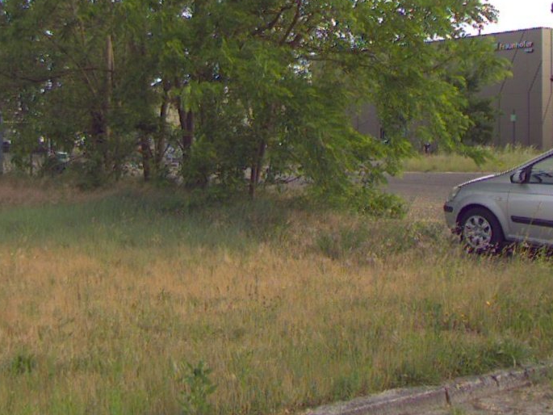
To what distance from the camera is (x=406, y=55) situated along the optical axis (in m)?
10.4

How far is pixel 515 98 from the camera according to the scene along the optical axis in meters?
67.4

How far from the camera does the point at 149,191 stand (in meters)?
12.0

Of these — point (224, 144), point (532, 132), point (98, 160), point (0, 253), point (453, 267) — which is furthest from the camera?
point (532, 132)

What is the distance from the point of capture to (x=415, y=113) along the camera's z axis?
35.7 feet

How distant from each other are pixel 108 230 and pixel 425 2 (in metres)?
4.79

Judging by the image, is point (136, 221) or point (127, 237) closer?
point (127, 237)

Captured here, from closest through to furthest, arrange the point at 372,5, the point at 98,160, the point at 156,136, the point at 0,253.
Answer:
1. the point at 0,253
2. the point at 372,5
3. the point at 98,160
4. the point at 156,136

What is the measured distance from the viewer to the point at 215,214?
1078cm

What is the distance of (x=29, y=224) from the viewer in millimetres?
9745

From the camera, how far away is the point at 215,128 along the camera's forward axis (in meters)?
12.4

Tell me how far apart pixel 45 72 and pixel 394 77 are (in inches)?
264

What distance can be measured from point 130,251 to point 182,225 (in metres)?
1.35

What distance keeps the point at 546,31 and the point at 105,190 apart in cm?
6083

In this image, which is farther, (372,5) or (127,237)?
(372,5)

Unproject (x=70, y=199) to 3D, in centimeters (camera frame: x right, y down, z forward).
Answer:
(-306, -9, 1154)

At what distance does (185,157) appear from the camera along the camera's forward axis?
38.7 ft

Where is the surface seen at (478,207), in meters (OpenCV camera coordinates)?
(2.46, -0.02, 10.33)

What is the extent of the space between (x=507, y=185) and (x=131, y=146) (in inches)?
297

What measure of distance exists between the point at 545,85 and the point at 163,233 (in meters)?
61.6

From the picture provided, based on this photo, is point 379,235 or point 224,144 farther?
point 224,144

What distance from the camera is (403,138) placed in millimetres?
10815

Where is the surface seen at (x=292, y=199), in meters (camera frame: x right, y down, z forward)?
(0.21, -0.12, 11.71)
